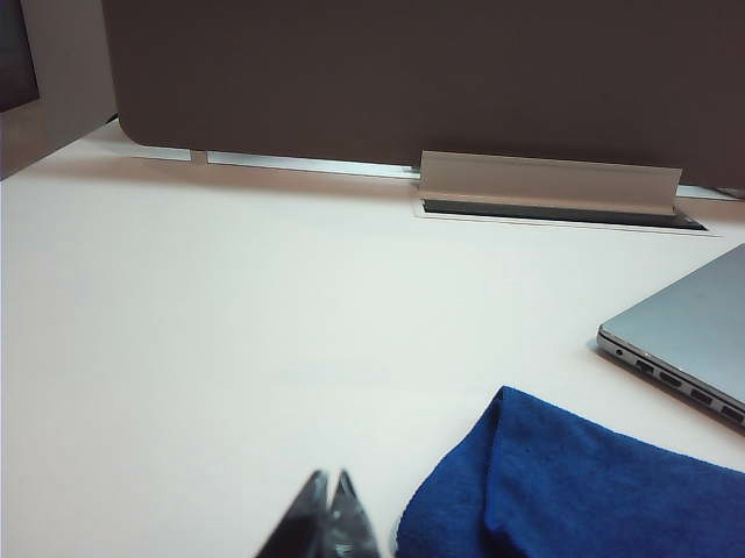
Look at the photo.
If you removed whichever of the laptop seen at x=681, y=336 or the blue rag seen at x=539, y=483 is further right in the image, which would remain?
The blue rag
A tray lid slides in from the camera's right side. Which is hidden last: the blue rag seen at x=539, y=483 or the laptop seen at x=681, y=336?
The blue rag
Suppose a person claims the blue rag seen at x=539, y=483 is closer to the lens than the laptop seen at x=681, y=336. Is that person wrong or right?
Right
